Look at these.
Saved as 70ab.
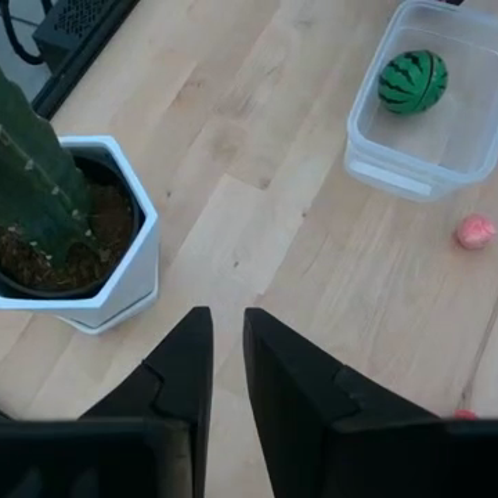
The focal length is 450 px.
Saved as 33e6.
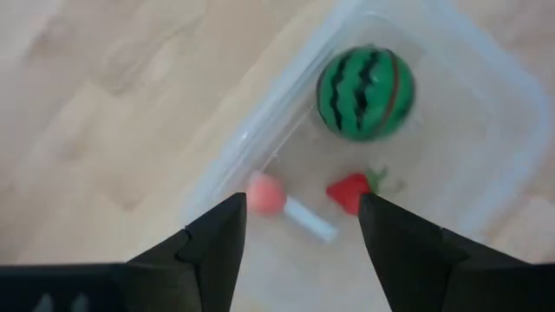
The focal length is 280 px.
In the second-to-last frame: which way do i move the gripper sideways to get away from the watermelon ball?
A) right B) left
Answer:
B
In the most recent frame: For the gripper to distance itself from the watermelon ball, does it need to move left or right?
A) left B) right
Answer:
A
